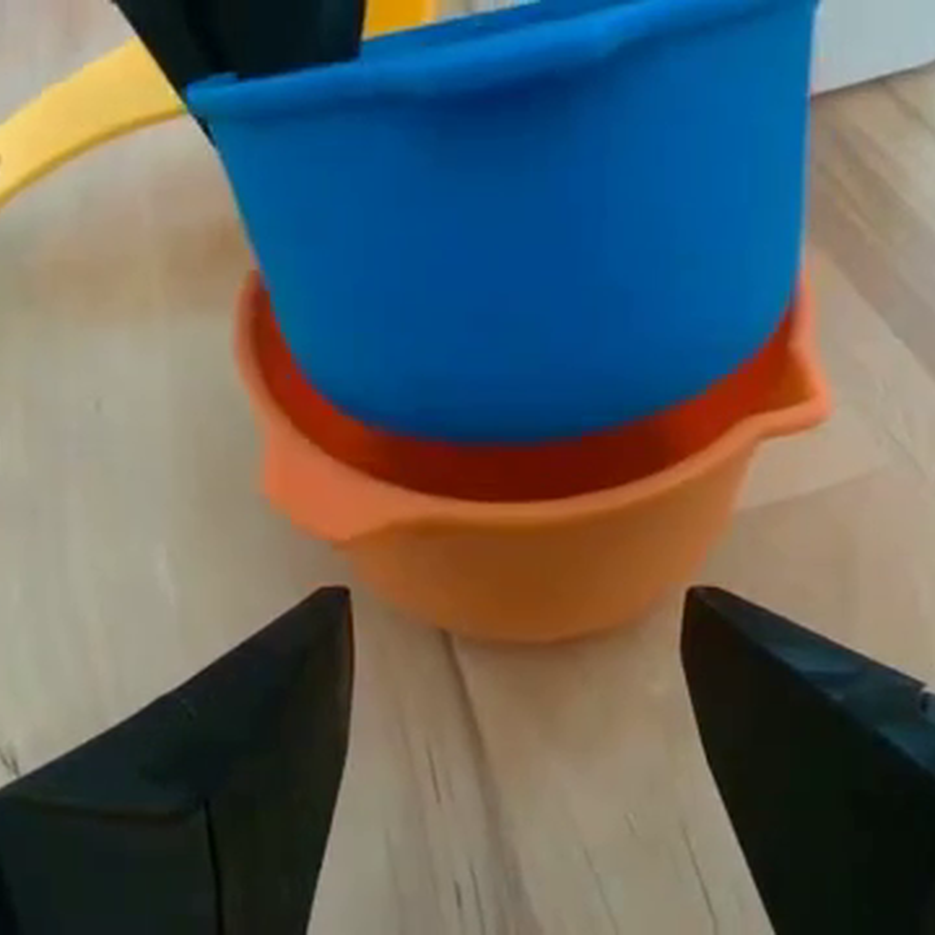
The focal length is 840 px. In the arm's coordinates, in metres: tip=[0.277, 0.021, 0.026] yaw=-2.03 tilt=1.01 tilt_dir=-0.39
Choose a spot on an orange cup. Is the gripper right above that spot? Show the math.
Orange cup: pixel (523, 544)
Going straight down, the gripper lands at: (537, 736)
Gap right in the picture ≈ -0.001 m
Gap up in the picture ≈ 0.009 m
Picture right, in the arm's axes = (cos(yaw), sin(yaw)) = (cos(-2.03), sin(-2.03)) = (-0.443, -0.896)
Picture up, in the arm's axes = (-sin(yaw), cos(yaw)) = (0.896, -0.443)
Move = gap right × picture right + gap up × picture up = -0.001 × (-0.443, -0.896) + 0.009 × (0.896, -0.443) = (0.009, -0.003) m
Goal = tip + move = (0.277, 0.021) + (0.009, -0.003) = (0.286, 0.018) m
Length of the move = √(0.009² + (-0.003)²) = 0.009 m
Lined up (within 0.02 m)? 0.009 < 0.02, so yes
